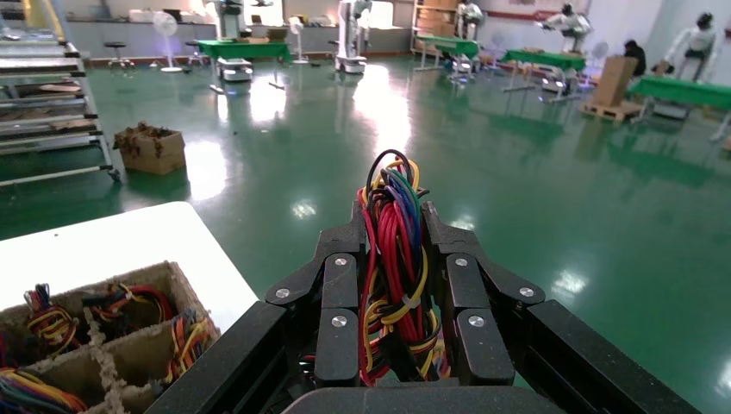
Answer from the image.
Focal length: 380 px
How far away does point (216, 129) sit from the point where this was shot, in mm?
Roughly 3933 mm from the viewpoint.
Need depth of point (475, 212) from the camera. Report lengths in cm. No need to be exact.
Around 291 cm.
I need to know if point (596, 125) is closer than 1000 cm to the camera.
yep
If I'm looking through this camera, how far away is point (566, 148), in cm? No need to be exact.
I'd estimate 448 cm.
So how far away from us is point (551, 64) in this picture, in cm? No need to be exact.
Its depth is about 678 cm.
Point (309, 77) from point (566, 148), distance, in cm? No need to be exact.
I'd say 429 cm.
